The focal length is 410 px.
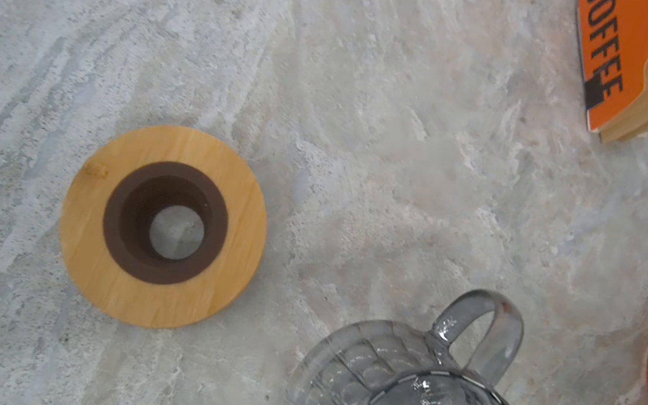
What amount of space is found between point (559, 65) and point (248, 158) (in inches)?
9.56

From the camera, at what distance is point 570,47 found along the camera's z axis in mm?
316

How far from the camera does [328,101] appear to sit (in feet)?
0.905

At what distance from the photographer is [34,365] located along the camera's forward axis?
21.3 cm

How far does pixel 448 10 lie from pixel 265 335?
0.251 metres

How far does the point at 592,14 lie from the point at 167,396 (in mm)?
377

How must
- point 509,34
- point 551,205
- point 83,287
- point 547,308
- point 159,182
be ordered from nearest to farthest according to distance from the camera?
point 83,287 < point 159,182 < point 547,308 < point 551,205 < point 509,34

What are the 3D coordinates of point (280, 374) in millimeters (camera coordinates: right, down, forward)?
(-24, 92, 227)

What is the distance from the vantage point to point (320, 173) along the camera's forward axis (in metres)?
0.262

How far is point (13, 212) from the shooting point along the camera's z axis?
0.232m

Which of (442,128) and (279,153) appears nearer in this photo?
(279,153)

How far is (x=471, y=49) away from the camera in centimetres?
30.3

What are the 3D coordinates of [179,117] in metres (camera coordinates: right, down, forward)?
(-0.088, -0.047, 0.259)

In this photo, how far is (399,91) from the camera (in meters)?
0.285

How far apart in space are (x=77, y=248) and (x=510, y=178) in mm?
264

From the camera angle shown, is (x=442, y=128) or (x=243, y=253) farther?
(x=442, y=128)

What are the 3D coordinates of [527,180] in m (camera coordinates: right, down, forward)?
(0.143, -0.013, 0.281)

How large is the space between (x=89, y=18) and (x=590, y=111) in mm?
345

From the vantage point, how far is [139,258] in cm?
21.0

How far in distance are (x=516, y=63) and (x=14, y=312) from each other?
0.352 m

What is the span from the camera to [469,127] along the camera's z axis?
28.6 cm

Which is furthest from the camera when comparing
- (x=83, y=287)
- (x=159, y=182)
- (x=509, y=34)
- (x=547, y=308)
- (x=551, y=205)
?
(x=509, y=34)

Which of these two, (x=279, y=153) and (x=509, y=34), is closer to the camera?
(x=279, y=153)
